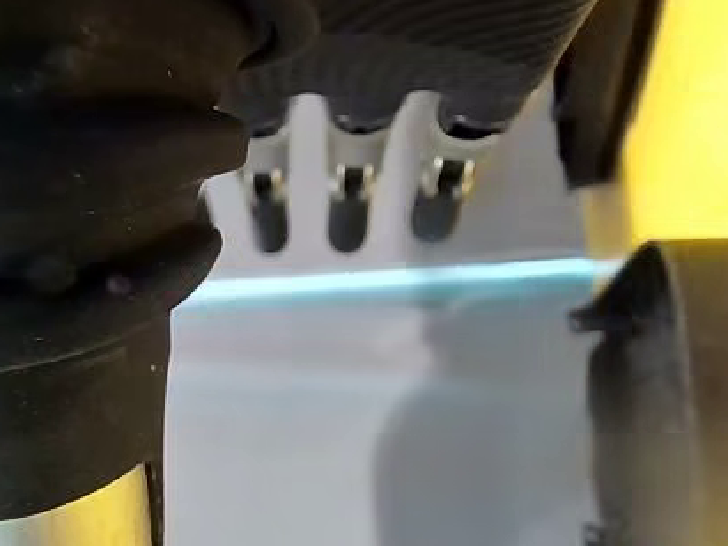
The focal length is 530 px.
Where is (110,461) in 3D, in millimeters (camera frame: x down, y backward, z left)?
(26, -67, 34)

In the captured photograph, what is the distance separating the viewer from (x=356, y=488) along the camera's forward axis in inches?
22.31

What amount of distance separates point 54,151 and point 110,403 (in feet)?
0.11

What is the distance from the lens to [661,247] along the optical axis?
0.21m

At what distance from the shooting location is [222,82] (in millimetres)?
63

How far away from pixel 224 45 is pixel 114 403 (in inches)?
1.79

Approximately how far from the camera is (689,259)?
0.21 metres

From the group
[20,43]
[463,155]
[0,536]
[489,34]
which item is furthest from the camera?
[463,155]

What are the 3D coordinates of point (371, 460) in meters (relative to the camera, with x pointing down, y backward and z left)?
(0.204, -0.579, -0.007)

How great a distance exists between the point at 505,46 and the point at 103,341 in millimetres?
81

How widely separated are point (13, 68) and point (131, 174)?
0.01 metres

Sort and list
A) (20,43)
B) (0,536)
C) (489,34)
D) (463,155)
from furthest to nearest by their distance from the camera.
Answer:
(463,155), (489,34), (0,536), (20,43)

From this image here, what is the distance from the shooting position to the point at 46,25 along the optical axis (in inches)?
1.62

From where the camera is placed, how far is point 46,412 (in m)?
0.06

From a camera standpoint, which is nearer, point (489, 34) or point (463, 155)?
point (489, 34)

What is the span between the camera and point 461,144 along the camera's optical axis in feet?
0.47

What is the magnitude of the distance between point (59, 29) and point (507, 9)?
0.226 feet

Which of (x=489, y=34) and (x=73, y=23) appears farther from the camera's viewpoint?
(x=489, y=34)

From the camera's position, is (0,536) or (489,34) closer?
(0,536)

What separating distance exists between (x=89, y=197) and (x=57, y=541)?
50 millimetres

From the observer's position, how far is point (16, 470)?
0.195ft

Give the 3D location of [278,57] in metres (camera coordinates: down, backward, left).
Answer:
(-0.029, -0.073, 0.012)

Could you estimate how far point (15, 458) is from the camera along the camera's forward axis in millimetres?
59
